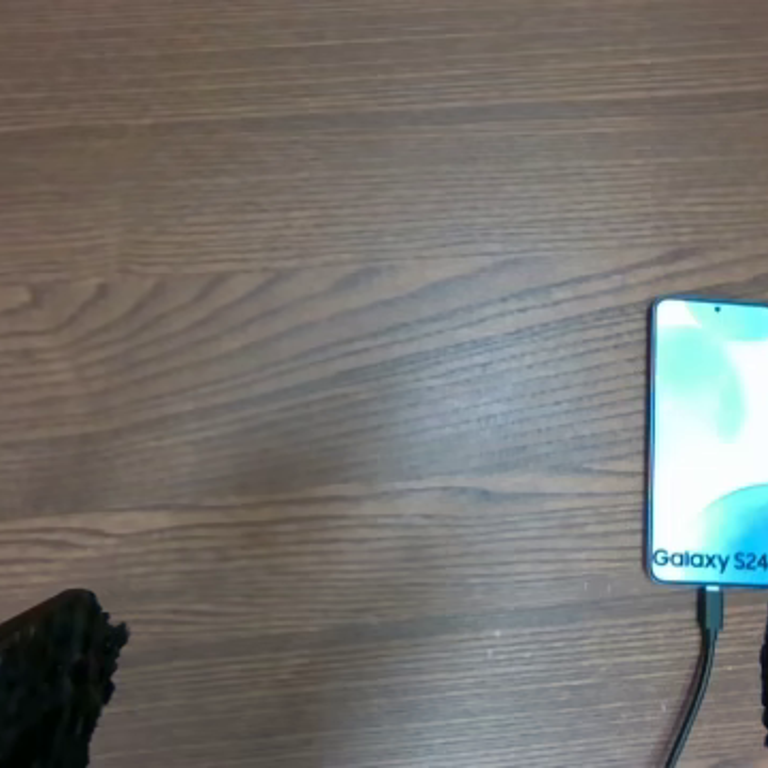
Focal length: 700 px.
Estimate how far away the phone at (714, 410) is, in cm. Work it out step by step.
Actual size ≈ 15.7 cm
Opposite edges: (714, 299), (714, 583)
Size in the image = 583 - 299 = 284 px
Depth = focal length * actual size / size in the image = 700 * 15.7 / 284 = 38.7 cm
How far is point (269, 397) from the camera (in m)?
0.373
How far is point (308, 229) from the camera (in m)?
0.387
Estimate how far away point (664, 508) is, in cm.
37.7
